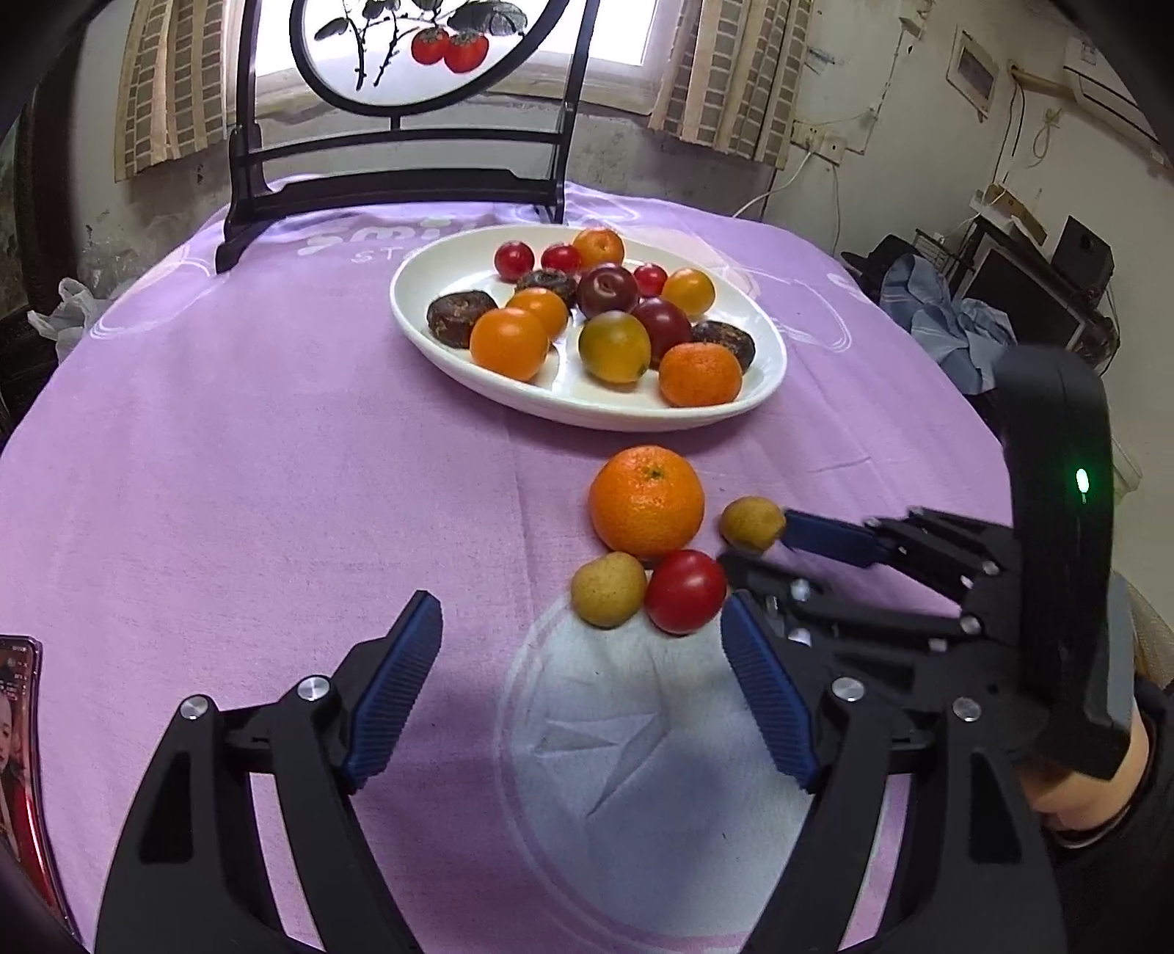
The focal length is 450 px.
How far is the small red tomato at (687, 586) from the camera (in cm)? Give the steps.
True span ≈ 3.1 cm
Edge pixels: (667, 632), (703, 553)
Span in pixels = √((703 - 667)² + (632 - 553)²) = 87 px
Depth = focal length · true span / span in pixels = 450 · 3.1 / 87 = 16.0 cm
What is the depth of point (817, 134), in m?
0.82
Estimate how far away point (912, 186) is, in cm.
90.0
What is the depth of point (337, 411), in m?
0.21
